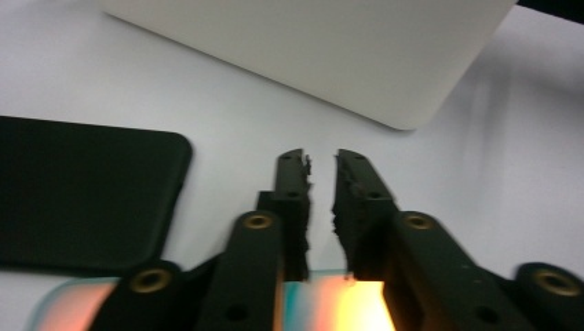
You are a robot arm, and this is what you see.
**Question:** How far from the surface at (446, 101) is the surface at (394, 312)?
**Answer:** around 18.3 centimeters

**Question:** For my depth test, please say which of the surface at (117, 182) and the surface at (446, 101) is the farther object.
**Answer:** the surface at (446, 101)

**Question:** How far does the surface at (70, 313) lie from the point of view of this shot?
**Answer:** around 9.2 centimeters

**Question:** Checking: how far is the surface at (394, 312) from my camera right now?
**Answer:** around 7.3 centimeters

